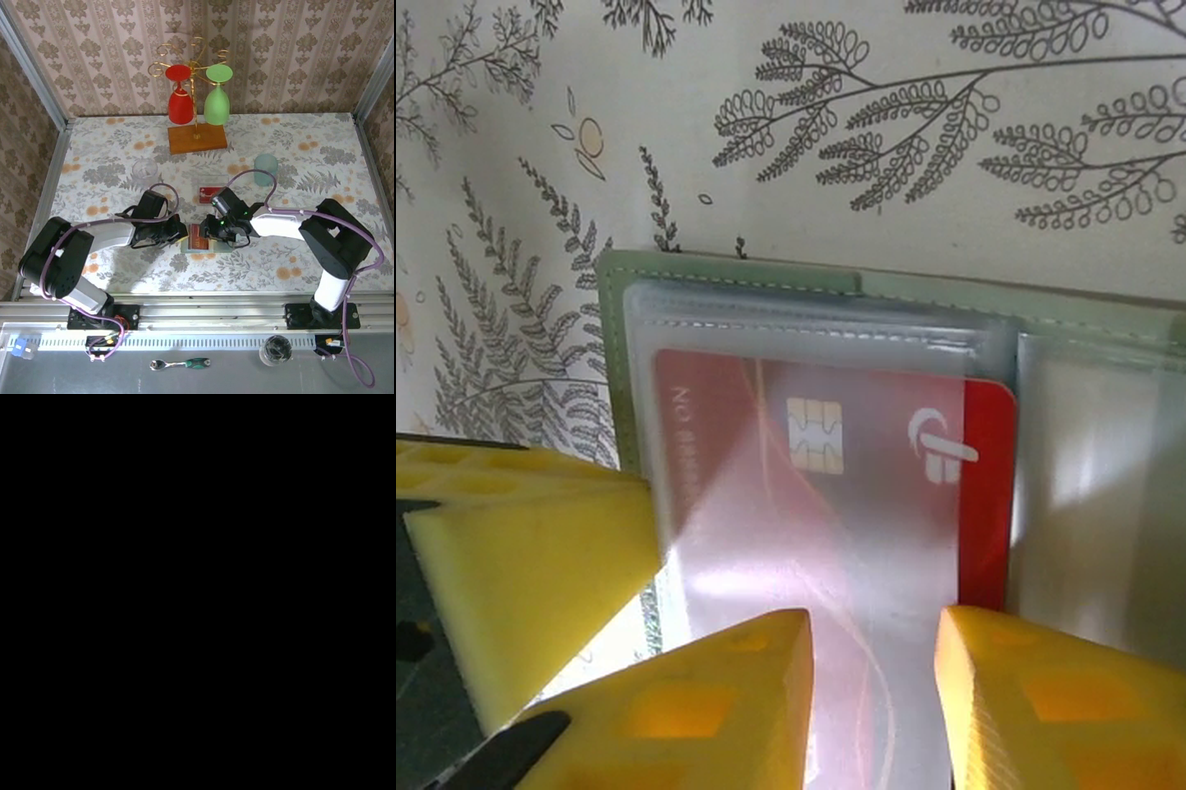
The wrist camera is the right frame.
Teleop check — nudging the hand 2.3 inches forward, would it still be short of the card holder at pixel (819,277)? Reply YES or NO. NO
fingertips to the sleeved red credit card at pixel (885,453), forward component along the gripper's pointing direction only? 0.014 metres
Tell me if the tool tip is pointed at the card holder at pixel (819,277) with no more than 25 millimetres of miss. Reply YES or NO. NO
